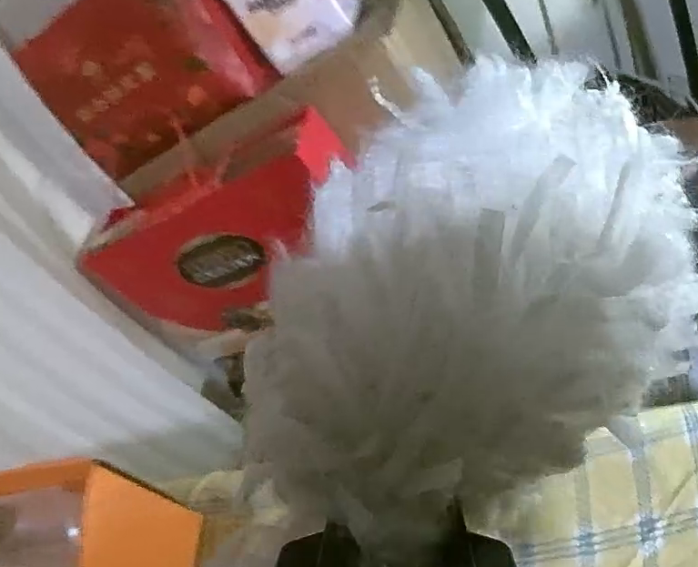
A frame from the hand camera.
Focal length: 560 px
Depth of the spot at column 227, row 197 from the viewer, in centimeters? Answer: 52.9
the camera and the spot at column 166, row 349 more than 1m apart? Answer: nope
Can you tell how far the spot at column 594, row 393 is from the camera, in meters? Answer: 0.098
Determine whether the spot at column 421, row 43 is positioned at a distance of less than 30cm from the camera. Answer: nope
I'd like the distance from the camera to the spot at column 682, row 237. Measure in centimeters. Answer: 10.4
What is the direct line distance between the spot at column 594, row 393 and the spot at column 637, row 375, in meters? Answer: 0.011
